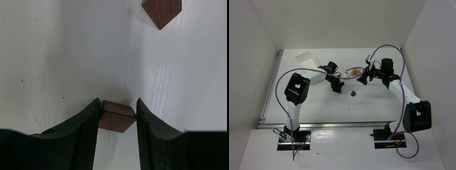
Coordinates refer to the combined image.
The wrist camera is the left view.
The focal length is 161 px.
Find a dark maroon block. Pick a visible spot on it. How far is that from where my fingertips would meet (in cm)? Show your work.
Where the fingertips would meet: at (118, 101), depth ≈ 14.9 cm
Dark maroon block: at (116, 117), depth ≈ 14.2 cm
Forward = object depth - fingertip depth = 14.2 - 14.9 = -0.7 cm
Right of the fingertips ≈ -0.1 cm
Down from the fingertips ≈ 1.4 cm
Distance = √(forward² + right² + down²) = √((-0.7)² + (-0.1)² + 1.4²) = 1.6 cm
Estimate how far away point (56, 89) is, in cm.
14.3
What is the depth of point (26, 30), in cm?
12.9
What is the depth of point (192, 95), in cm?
17.3
